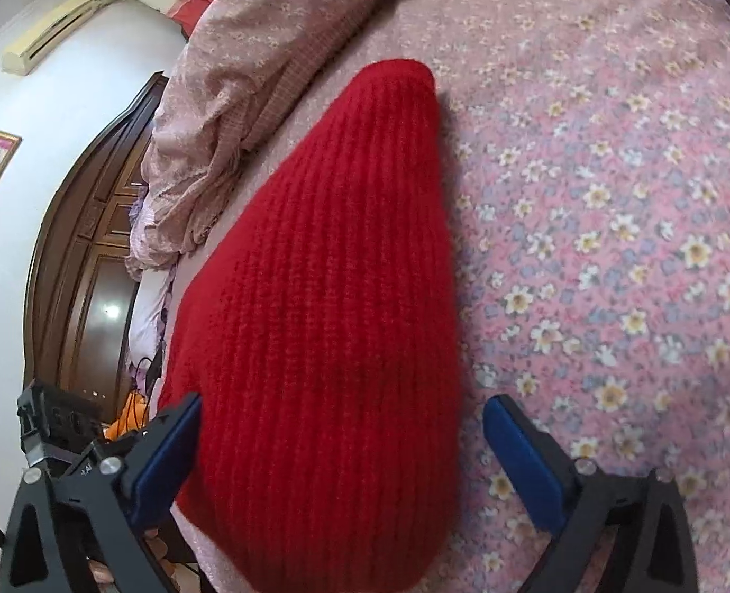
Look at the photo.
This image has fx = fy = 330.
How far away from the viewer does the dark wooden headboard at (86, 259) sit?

Its depth is about 100.3 centimeters.

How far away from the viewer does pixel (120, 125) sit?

117.2 centimeters.

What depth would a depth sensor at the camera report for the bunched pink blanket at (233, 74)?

About 30.3 centimeters from the camera.

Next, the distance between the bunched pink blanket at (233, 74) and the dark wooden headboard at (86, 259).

~125.2 centimeters

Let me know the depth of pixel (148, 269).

Close to 93.5 centimeters.

